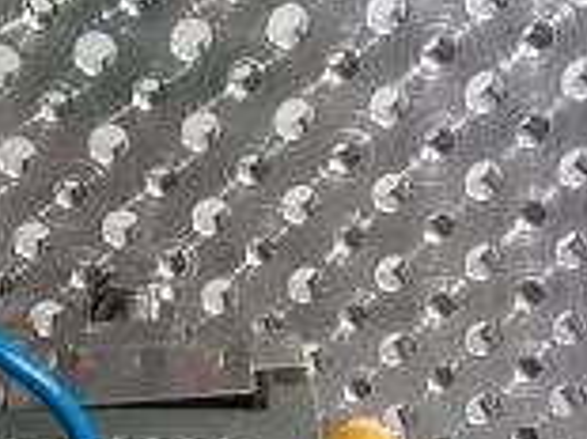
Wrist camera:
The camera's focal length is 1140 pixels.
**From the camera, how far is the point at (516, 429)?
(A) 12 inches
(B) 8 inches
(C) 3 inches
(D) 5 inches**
A

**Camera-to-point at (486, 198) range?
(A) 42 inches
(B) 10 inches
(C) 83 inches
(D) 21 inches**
B

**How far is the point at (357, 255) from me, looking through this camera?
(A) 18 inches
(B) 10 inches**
B

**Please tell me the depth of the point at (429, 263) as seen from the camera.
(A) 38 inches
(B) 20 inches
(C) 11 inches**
C

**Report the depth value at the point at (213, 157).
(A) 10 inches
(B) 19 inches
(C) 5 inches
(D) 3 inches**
A

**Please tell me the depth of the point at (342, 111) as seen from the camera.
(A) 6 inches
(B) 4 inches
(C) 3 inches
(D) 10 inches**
D

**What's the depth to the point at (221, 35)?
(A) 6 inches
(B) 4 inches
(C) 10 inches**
C

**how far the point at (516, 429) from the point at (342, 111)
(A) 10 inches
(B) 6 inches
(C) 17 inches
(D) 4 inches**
D

